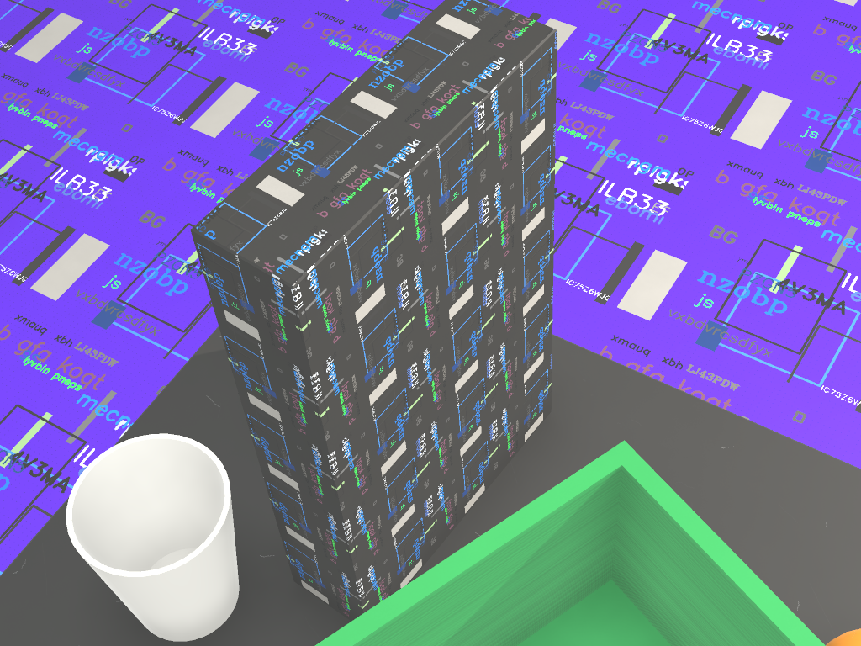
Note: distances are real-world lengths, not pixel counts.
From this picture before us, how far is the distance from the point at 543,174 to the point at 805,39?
1.827m

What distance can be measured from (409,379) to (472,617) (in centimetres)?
12.7

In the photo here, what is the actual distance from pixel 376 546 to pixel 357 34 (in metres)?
1.830

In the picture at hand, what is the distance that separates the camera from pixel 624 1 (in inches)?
95.60

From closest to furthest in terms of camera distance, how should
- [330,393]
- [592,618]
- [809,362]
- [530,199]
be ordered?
[330,393]
[530,199]
[592,618]
[809,362]

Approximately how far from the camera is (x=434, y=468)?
0.715 meters

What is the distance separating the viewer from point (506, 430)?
2.554ft

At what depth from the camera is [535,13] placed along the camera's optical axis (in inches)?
95.40

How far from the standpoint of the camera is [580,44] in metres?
2.365

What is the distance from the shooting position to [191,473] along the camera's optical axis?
73.0 cm

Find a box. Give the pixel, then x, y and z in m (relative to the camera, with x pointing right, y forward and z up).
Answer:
(396, 298), at (-0.015, 0.589, 0.011)

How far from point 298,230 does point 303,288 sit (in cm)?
2.6

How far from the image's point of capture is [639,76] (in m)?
2.306

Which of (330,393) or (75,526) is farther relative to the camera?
(75,526)

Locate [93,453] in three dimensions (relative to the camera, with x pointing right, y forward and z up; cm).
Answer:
(-46.6, 190.0, -18.1)

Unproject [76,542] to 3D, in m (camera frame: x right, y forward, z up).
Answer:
(-0.175, 0.679, -0.108)

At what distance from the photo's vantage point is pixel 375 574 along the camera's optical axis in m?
0.716

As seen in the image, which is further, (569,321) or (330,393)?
(569,321)
